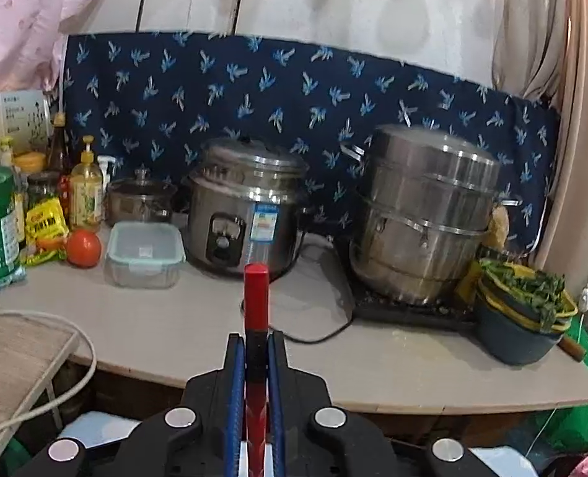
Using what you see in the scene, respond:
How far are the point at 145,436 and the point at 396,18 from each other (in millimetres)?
1174

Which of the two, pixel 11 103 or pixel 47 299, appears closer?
pixel 47 299

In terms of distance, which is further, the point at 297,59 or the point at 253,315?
the point at 297,59

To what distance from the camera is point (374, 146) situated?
0.723 m

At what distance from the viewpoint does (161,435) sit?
66 millimetres

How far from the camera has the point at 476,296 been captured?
73.6cm

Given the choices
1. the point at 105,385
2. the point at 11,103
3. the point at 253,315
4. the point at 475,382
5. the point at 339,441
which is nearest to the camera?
the point at 339,441

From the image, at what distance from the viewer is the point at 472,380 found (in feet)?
1.954

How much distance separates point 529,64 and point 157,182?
3.749 feet

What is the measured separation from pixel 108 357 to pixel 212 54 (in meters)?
0.754

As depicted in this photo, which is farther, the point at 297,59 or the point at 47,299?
the point at 297,59

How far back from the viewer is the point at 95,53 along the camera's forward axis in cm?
84.9

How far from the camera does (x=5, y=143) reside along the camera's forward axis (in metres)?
0.589

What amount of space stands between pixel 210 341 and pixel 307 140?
596 millimetres

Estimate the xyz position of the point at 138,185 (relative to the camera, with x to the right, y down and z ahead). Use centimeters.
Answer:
(-38.2, -13.4, 87.9)

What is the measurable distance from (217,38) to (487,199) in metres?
0.730

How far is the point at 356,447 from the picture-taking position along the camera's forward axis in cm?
6.5

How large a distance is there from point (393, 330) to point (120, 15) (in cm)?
111.0

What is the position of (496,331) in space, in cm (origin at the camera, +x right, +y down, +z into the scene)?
(40.4, 18.0, 66.2)

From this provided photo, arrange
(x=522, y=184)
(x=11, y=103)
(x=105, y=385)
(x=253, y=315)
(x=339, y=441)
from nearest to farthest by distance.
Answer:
(x=339, y=441) → (x=253, y=315) → (x=105, y=385) → (x=11, y=103) → (x=522, y=184)

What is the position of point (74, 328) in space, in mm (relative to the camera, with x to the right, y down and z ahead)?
(-331, 138, 497)

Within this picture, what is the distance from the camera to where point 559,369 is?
66.3 centimetres

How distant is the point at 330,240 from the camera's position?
109.9 centimetres
